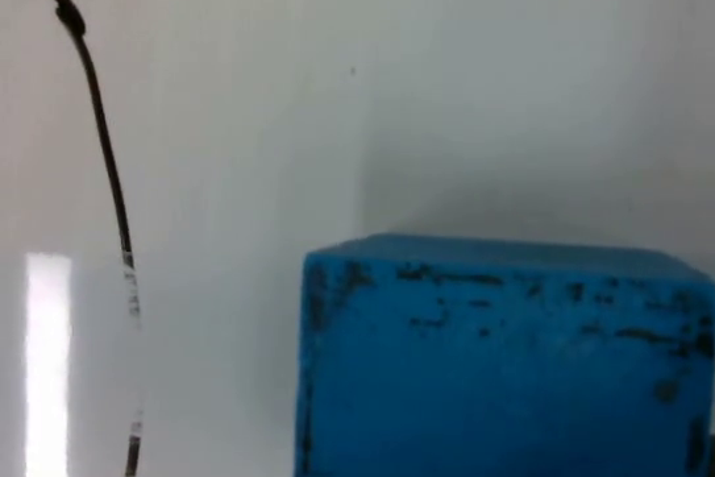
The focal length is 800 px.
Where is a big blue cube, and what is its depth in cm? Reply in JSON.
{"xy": [507, 403], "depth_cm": 9.6}
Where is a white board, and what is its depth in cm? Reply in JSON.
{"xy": [462, 82], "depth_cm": 14.6}
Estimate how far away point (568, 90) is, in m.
0.14
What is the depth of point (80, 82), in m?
0.16
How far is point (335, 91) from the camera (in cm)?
14.9
